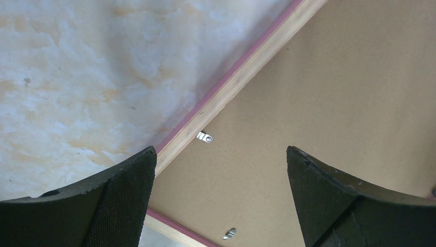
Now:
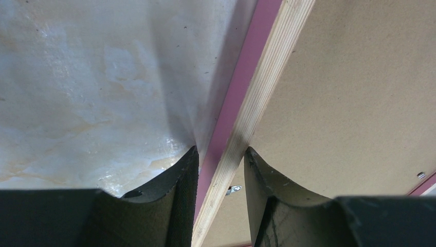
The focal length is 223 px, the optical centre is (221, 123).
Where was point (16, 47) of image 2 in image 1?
[150, 87]
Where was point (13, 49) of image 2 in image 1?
[149, 88]
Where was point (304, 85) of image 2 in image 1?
[289, 124]
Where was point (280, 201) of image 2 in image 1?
on the gripper
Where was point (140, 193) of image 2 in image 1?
on the gripper
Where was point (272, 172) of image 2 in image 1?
on the gripper
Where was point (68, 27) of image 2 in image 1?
[173, 81]
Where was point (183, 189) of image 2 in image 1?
on the gripper
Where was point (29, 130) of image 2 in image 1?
[138, 127]
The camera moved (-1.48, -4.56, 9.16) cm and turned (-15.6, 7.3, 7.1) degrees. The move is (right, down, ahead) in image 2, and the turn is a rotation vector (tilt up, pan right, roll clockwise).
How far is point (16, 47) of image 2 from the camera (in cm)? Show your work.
In image 1: (150, 87)
Lens distortion: small
Corrected for the turn = (150, 87) rotated by (15.6, -7.3, -7.1) degrees = (101, 29)
Disparity in x = 101 − 16 = 85 px
Pixels from centre = 101 − 221 = -120 px
Depth = (focal length × move right − pixels from centre × move ahead) ÷ disparity = (223 × (-1.48) − (-120) × 9.16) ÷ 85 = (-330.04 − (-1099.2)) ÷ 85 = 769.16 ÷ 85 = 9.0 cm
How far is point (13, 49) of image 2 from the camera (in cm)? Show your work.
In image 1: (149, 88)
Lens distortion: small
Corrected for the turn = (149, 88) rotated by (15.6, -7.3, -7.1) degrees = (100, 30)
Disparity in x = 100 − 13 = 87 px
Pixels from centre = 100 − 221 = -121 px
Depth = (focal length × move right − pixels from centre × move ahead) ÷ disparity = (223 × (-1.48) − (-121) × 9.16) ÷ 87 = (-330.04 − (-1108.36)) ÷ 87 = 778.32 ÷ 87 = 8.9 cm
